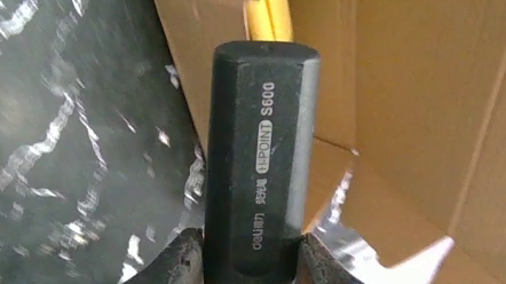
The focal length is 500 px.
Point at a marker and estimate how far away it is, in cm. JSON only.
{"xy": [263, 70], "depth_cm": 10.8}
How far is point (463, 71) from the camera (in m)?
0.215
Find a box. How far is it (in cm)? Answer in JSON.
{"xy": [499, 61], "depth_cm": 19.7}
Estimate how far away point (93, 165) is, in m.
0.209
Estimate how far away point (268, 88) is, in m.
0.110
